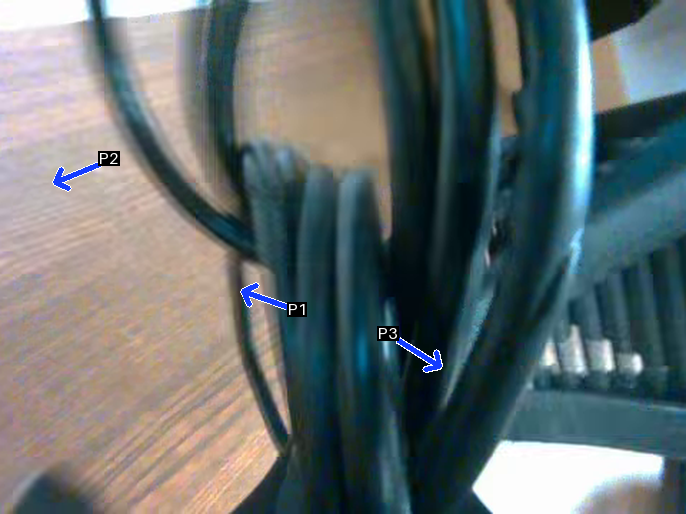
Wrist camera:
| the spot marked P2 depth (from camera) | 36.9 cm |
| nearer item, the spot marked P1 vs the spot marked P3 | the spot marked P3 |
